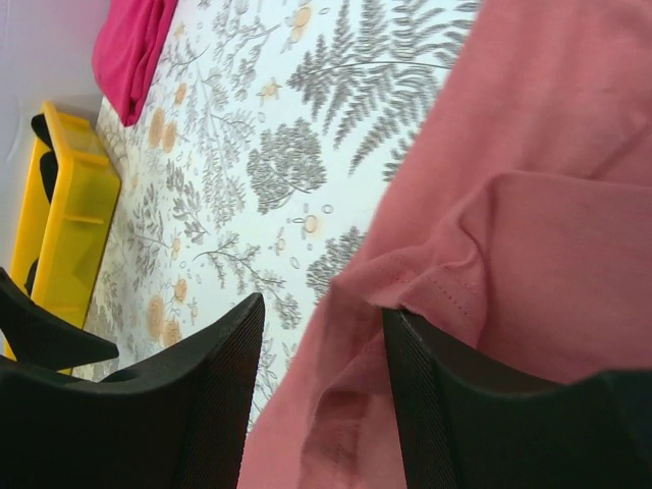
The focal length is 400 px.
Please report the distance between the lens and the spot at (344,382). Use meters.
0.151m.
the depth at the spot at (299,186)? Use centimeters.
21.5cm.
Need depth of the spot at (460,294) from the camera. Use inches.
5.0in.
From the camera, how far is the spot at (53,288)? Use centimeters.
45.9cm.
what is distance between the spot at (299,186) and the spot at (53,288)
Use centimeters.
39.6cm.
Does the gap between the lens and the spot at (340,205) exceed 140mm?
Yep.
